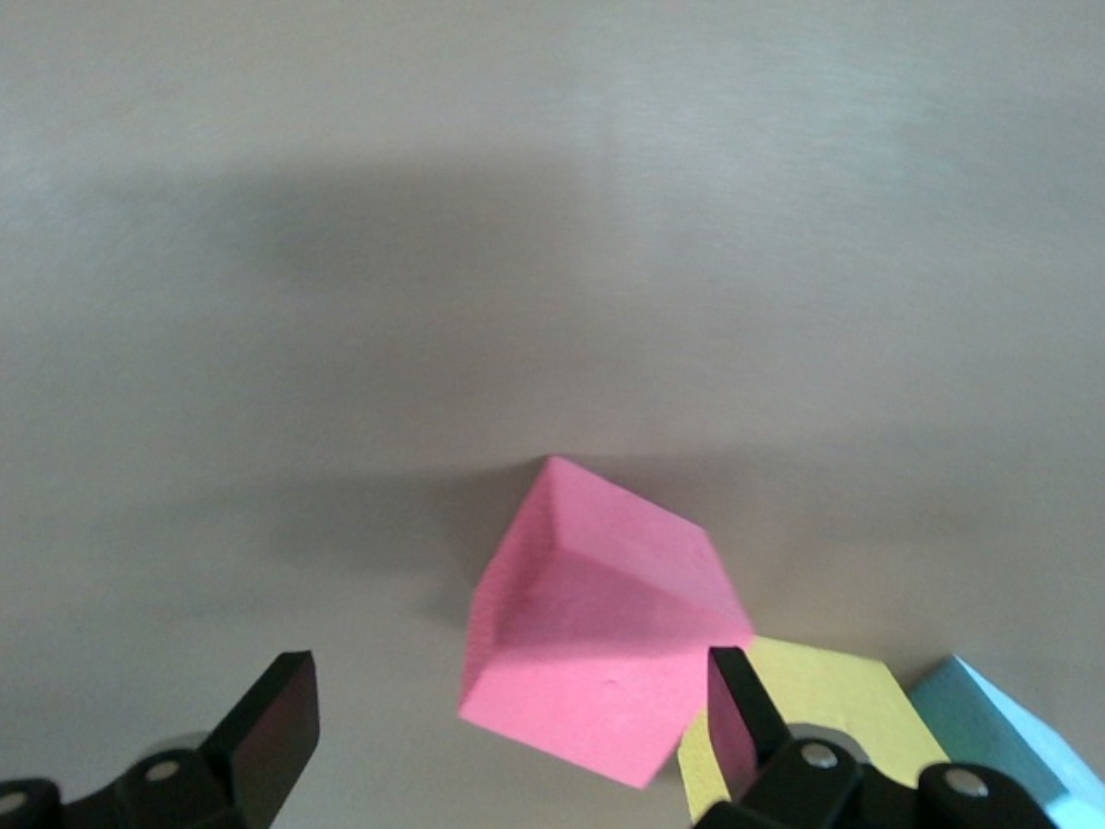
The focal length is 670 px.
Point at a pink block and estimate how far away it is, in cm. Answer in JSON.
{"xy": [605, 600], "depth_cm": 17.0}
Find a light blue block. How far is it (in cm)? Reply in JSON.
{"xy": [972, 717], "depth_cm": 22.9}
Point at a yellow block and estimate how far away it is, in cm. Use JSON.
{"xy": [831, 689], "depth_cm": 22.5}
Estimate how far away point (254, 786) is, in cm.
11.7
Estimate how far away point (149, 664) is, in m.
0.24
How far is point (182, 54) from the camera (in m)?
0.18
